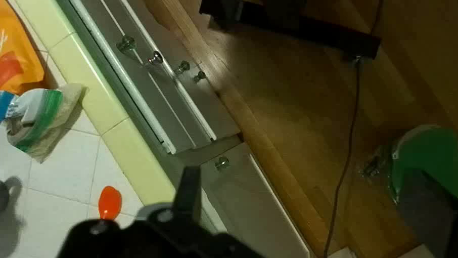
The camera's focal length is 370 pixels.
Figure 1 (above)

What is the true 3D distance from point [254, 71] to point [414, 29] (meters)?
about 0.60 metres
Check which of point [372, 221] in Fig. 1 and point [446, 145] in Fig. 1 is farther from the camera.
point [372, 221] in Fig. 1
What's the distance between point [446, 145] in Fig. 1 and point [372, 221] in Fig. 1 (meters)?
about 0.43 metres
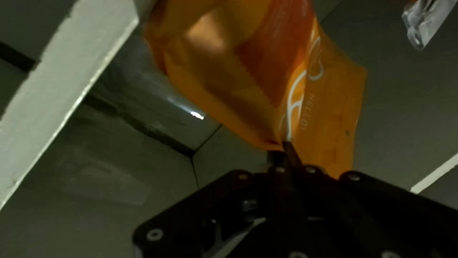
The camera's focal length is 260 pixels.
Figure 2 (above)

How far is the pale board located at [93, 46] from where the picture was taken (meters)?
about 0.11 metres
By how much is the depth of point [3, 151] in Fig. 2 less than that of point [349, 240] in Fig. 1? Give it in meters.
1.33 metres
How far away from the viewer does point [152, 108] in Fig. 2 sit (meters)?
about 0.44 metres
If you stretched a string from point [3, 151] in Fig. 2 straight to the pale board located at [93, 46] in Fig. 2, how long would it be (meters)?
about 0.07 metres
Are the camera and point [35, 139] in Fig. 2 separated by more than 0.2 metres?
no
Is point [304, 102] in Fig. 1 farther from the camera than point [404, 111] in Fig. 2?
yes
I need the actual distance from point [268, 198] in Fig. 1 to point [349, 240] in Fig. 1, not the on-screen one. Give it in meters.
about 0.44 metres
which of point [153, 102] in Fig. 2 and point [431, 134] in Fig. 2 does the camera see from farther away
point [153, 102] in Fig. 2
